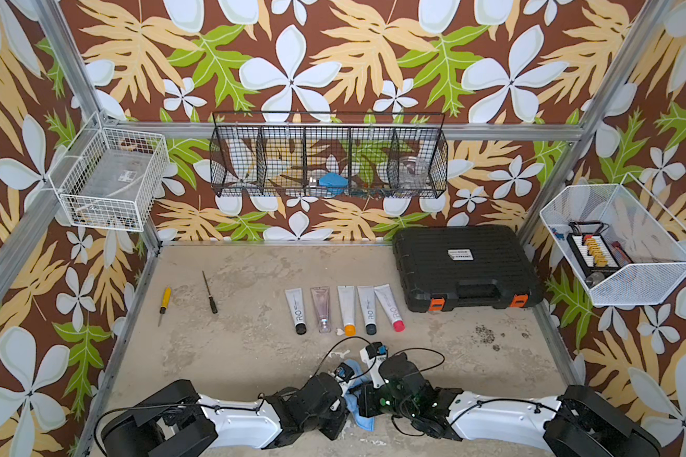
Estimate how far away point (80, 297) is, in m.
0.88
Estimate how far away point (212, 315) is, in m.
1.06
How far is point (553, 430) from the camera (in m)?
0.47
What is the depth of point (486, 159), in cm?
103.1
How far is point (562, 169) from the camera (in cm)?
102.7
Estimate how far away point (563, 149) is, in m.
1.01
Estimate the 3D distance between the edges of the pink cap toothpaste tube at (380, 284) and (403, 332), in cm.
16.2
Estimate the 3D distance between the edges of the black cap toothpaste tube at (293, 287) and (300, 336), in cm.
16.2
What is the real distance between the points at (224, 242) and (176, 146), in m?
0.36
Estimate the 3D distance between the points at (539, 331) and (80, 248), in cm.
118.3
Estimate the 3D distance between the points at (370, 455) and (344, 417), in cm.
13.4
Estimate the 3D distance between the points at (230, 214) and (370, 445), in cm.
77.4
